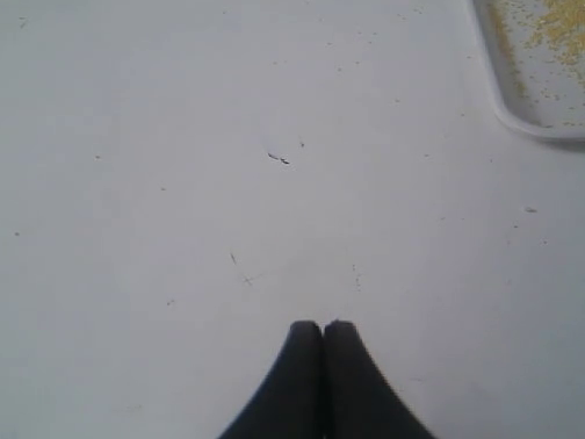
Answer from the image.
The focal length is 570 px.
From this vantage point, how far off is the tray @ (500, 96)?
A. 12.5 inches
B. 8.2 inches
A.
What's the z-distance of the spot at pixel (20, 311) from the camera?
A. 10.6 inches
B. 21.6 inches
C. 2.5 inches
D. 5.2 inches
A.
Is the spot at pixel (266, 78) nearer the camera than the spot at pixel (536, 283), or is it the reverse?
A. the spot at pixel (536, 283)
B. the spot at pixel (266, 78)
A.
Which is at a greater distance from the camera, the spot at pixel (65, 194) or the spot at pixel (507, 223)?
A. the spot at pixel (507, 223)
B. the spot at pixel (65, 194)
B.
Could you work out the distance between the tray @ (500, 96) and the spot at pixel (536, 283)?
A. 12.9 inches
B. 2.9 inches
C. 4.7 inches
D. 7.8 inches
C.
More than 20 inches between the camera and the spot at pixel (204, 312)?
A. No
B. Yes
A.
